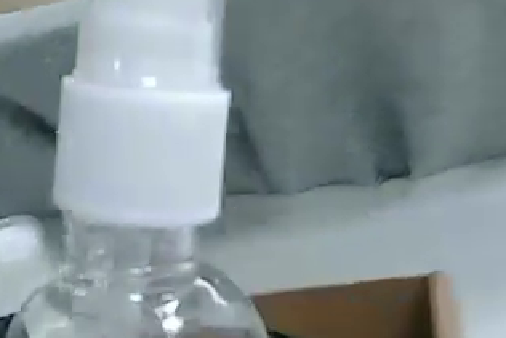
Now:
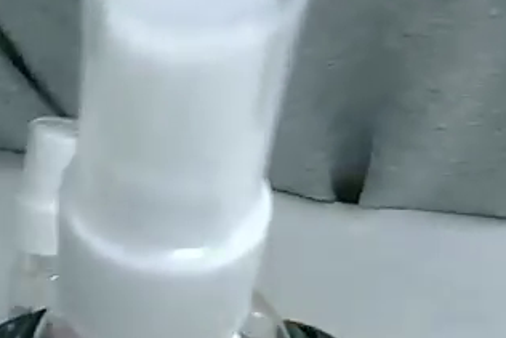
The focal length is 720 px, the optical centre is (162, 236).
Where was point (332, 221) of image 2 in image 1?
[384, 197]
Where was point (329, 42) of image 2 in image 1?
[321, 44]
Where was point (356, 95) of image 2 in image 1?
[363, 82]
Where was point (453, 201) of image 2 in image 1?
[492, 150]
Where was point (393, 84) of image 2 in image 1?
[392, 62]
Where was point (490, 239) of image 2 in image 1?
out of view
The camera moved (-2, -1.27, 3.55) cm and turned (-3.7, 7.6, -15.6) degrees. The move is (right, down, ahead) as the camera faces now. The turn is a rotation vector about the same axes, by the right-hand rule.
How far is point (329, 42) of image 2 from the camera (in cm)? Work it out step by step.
In image 1: (321, 44)
Lens distortion: small
Without the rotation = (321, 44) rotated by (3.7, -7.6, 15.6) degrees = (277, 36)
Parallax in x = 277 - 329 = -52 px
Pixels from centre = 277 - 162 = 115 px
Depth = (focal length × move right - pixels from centre × move ahead) / parallax = (720 × (-2) - 115 × 3.55) / (-52) = (-1440 - 408.25) / (-52) = -1848.25 / (-52) = 35.5 cm
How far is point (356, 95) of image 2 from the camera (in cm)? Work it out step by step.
In image 1: (363, 82)
Lens distortion: small
Without the rotation = (363, 82) rotated by (3.7, -7.6, 15.6) degrees = (305, 85)
Parallax in x = 305 - 356 = -51 px
Pixels from centre = 305 - 162 = 143 px
Depth = (focal length × move right - pixels from centre × move ahead) / parallax = (720 × (-2) - 143 × 3.55) / (-51) = (-1440 - 507.65) / (-51) = -1947.65 / (-51) = 38.2 cm
